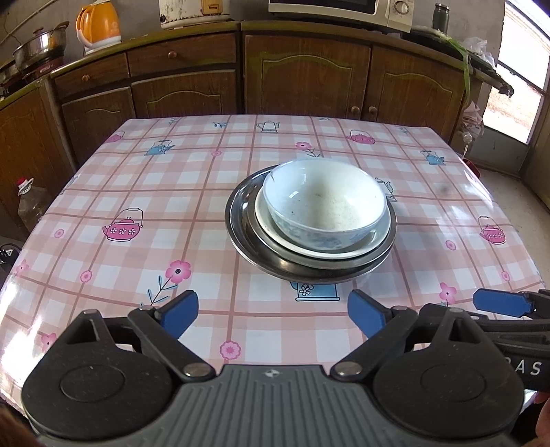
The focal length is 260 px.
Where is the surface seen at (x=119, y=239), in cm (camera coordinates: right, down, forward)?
(-21.4, 0.7, 31.1)

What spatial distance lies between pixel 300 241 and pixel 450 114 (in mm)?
845

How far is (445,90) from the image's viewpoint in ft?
1.997

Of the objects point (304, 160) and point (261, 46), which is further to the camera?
point (261, 46)

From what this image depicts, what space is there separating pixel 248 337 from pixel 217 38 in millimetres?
762

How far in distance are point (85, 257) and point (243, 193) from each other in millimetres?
243

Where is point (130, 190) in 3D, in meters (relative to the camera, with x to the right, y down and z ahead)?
(-0.245, -0.075, 0.384)

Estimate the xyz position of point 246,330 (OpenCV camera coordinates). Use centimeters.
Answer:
(-2.7, 9.3, 23.7)

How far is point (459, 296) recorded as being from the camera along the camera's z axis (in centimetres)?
25.5

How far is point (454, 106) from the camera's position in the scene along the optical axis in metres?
0.643

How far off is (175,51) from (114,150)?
0.386m

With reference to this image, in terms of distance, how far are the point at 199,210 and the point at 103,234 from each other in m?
0.152

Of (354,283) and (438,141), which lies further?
(438,141)

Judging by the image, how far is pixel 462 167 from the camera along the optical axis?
1.523ft

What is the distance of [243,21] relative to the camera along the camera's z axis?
53.2 cm

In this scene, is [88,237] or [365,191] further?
[88,237]

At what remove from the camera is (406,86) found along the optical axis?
0.631 metres

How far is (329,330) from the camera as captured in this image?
237 millimetres

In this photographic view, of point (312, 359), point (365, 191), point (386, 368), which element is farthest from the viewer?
point (365, 191)

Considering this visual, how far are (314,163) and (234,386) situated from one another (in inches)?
11.11

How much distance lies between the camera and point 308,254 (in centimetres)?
23.1

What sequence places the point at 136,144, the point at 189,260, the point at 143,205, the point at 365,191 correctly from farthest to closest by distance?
the point at 136,144 > the point at 143,205 > the point at 189,260 > the point at 365,191

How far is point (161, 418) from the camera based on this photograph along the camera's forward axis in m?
0.040
